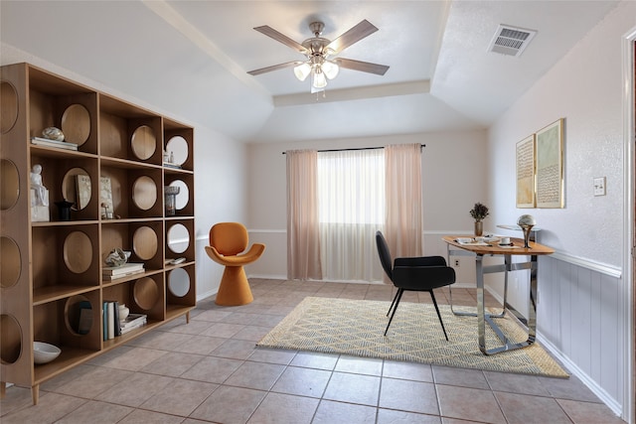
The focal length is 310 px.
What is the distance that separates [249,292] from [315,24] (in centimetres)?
295

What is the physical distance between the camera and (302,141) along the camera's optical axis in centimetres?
505

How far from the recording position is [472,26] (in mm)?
2316

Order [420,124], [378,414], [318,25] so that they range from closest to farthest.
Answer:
[378,414]
[318,25]
[420,124]

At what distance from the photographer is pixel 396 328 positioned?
115 inches

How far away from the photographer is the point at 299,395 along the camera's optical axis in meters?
1.91

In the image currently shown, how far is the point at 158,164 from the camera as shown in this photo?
2.85 m

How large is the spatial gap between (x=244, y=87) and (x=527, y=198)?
3161 mm

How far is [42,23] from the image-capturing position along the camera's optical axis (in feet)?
6.57

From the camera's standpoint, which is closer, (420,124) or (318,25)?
(318,25)

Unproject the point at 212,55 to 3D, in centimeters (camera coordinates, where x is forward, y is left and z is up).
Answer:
(290, 98, 145)

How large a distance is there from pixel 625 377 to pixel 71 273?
3458mm

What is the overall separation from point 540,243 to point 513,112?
4.92 ft

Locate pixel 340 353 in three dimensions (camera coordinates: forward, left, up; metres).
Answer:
(2.44, -0.17, -1.10)

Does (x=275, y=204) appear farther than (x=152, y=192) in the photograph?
Yes

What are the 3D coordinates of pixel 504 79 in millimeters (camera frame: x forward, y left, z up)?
(2922, -1733, 1230)

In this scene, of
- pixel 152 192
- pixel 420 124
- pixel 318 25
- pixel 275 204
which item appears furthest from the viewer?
pixel 275 204

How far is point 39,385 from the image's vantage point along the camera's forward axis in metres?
1.99

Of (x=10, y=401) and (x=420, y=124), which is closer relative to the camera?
(x=10, y=401)

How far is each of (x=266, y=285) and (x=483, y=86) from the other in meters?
3.74

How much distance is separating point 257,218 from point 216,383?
3.42 metres

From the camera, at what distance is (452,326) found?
2947mm

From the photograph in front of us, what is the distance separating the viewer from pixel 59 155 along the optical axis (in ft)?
6.88
